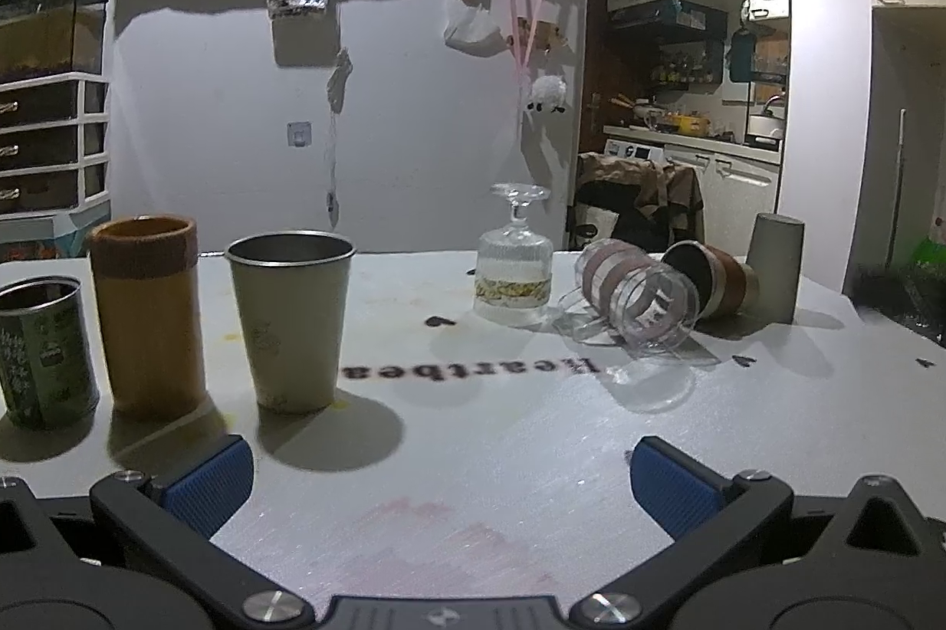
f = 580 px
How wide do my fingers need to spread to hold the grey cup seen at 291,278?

Roughly 0.063 meters.

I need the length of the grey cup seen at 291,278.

Roughly 0.120 meters.

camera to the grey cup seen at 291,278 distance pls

Roughly 0.316 meters.

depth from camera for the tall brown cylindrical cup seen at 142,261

Roughly 0.296 meters.

